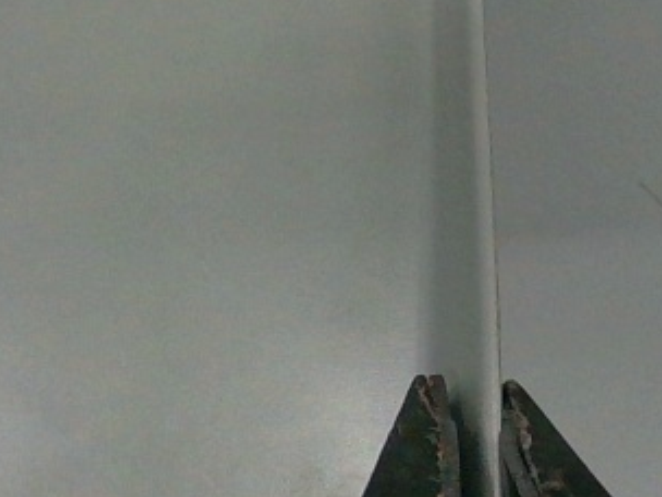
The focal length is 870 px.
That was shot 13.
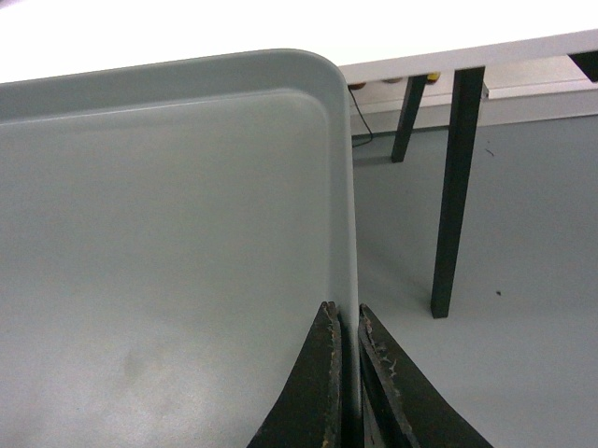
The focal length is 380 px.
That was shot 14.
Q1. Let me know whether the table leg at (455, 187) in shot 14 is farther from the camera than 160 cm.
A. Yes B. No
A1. B

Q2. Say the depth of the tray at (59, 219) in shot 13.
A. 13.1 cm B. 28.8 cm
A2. A

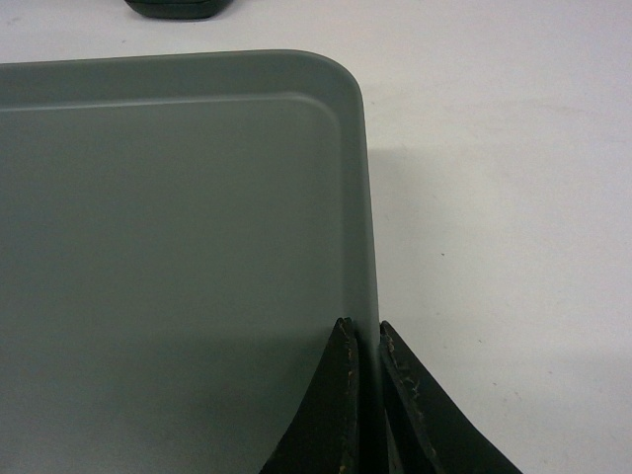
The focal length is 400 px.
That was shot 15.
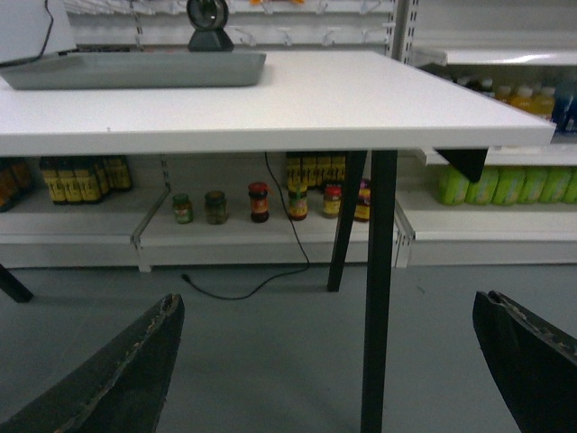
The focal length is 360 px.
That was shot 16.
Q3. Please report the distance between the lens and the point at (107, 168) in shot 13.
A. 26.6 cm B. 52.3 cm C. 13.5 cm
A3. C

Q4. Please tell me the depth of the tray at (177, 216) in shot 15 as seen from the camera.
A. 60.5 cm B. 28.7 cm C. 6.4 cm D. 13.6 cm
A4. D

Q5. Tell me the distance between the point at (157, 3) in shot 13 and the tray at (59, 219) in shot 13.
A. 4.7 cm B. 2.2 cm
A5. A

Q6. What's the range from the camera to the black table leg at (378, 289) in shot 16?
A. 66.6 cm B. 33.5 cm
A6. A

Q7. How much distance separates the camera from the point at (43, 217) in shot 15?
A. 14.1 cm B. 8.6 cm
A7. A

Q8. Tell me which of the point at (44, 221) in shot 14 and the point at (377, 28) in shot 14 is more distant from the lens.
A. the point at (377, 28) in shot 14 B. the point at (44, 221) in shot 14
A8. A

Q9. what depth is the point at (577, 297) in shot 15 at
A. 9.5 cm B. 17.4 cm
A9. B

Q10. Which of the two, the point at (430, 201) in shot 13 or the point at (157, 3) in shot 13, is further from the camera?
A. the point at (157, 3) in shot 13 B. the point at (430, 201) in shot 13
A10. A

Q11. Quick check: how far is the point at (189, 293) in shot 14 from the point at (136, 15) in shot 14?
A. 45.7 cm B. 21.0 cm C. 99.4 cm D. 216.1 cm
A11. A

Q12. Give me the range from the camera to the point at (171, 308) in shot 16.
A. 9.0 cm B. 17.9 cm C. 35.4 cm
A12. A

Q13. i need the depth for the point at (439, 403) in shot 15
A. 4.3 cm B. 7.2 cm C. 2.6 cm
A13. B

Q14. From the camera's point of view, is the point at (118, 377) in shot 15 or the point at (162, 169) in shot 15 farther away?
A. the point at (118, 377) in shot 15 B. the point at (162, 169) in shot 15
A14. B

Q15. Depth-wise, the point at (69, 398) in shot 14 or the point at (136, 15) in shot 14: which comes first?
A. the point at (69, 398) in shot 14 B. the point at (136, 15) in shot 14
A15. A

